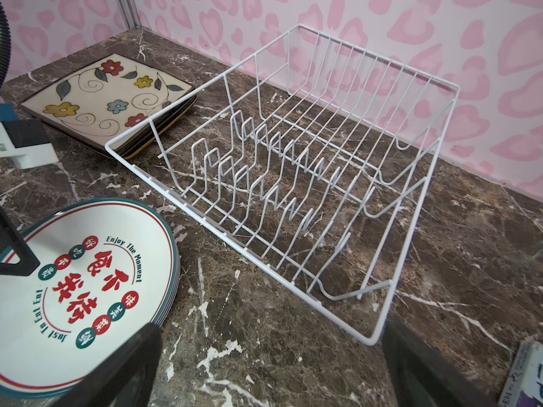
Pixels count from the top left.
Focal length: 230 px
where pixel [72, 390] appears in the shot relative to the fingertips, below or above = below
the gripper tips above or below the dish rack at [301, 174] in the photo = below
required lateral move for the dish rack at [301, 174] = right
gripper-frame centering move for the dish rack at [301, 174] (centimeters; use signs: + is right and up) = [6.0, -5.4]
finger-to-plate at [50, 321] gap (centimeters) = 29.4
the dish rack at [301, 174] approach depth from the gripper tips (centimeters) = 33.0
